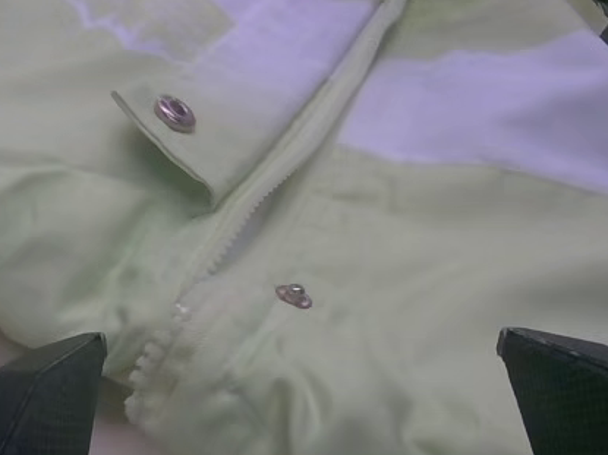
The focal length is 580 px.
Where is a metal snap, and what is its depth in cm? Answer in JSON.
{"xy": [175, 111], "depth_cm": 16.7}
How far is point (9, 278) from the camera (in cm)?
14.0
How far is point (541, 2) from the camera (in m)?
0.216
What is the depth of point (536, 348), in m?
0.091
